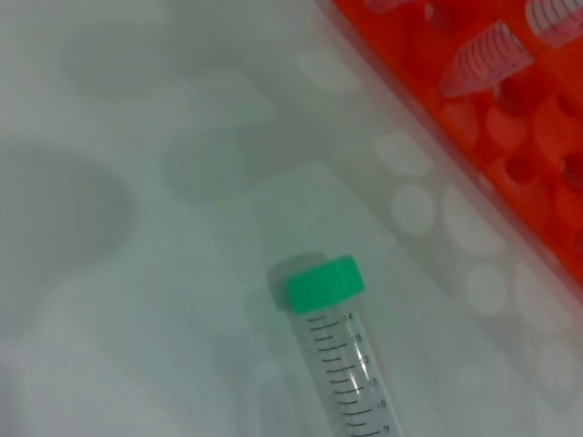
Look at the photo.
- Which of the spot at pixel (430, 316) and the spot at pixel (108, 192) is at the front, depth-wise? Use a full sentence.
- In this photo, of the spot at pixel (430, 316) and the spot at pixel (108, 192), the one closer to the camera is the spot at pixel (108, 192).
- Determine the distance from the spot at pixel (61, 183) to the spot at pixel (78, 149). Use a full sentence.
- From the spot at pixel (61, 183) to the spot at pixel (78, 149) it is 1.0 centimeters.
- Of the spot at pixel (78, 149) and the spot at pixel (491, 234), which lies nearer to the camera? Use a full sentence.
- Checking the spot at pixel (78, 149) against the spot at pixel (491, 234), the one with less depth is the spot at pixel (78, 149).
